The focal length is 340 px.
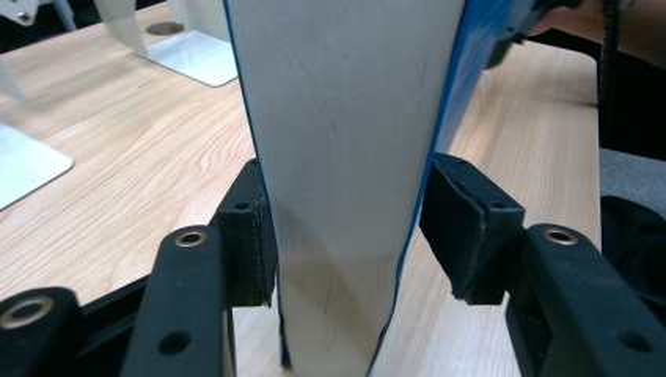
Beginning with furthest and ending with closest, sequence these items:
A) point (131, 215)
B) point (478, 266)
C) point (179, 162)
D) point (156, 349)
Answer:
point (179, 162), point (131, 215), point (478, 266), point (156, 349)

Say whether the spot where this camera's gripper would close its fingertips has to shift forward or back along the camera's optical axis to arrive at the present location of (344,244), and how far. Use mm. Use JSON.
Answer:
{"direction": "back", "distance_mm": 32}

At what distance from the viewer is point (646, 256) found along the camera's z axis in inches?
11.86

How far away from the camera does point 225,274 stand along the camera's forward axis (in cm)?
6.5

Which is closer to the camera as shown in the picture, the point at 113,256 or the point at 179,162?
the point at 113,256

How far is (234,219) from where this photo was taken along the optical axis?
76 mm

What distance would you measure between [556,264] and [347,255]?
0.140ft

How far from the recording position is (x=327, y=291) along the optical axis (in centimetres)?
8.8

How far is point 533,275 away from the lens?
68 mm

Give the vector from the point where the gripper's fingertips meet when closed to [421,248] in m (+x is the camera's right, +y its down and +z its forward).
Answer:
(0.047, 0.032, 0.104)

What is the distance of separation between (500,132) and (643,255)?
169 mm

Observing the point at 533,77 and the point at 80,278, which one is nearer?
the point at 80,278

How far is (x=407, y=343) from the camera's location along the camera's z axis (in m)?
0.17

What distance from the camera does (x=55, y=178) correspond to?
244 mm

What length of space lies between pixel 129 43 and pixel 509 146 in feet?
1.27

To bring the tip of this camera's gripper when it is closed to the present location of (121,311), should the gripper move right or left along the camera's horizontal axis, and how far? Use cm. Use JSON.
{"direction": "left", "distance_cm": 5.2}

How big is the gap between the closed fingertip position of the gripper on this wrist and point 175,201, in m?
0.17

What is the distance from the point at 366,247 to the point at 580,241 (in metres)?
0.04

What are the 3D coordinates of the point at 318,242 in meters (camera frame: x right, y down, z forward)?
(-0.003, 0.013, 0.080)

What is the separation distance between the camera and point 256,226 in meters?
0.08

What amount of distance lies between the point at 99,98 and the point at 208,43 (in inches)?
5.89

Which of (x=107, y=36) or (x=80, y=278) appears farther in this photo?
(x=107, y=36)

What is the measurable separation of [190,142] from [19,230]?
12.4 centimetres

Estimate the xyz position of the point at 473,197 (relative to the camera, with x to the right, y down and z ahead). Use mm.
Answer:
(34, 2, 80)

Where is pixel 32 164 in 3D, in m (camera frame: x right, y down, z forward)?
(-0.223, -0.018, 0.251)

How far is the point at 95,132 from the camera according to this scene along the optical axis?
28.4 cm

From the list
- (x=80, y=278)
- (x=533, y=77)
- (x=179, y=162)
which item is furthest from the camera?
(x=533, y=77)
